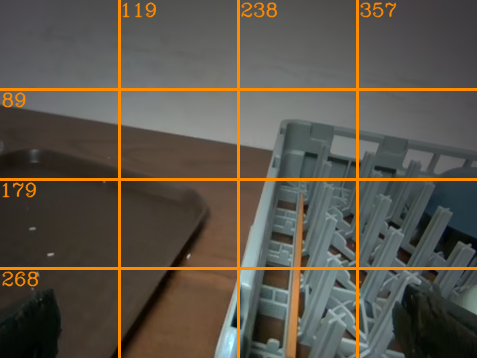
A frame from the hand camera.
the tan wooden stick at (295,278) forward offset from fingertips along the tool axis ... 18.2 centimeters
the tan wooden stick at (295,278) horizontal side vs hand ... right
